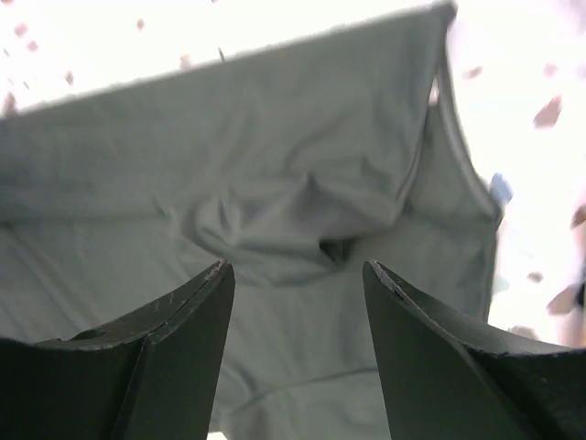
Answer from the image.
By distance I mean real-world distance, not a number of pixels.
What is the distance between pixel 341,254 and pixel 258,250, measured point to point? My estimate is 0.064 meters.
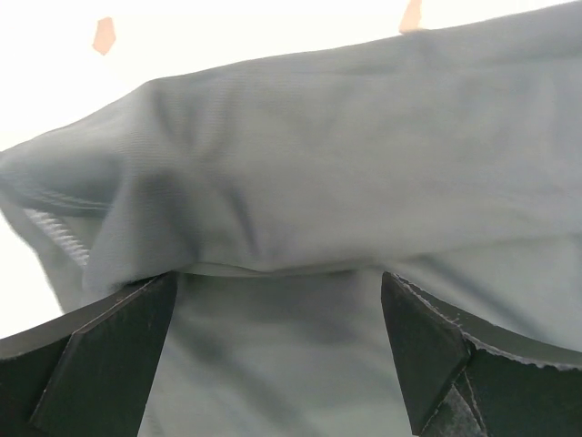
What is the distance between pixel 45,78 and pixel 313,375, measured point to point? My estimate is 0.186 meters.
